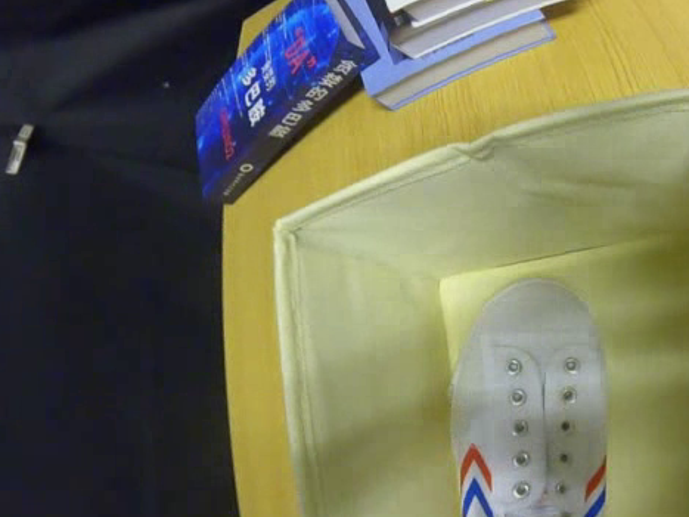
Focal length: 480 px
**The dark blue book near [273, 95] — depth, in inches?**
Approximately 19.0 inches.

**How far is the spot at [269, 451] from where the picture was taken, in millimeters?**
About 479 millimeters from the camera.

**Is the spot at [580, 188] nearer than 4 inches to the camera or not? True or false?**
false

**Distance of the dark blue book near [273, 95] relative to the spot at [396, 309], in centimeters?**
Close to 31.9 centimeters.

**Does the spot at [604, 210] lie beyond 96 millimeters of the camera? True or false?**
true

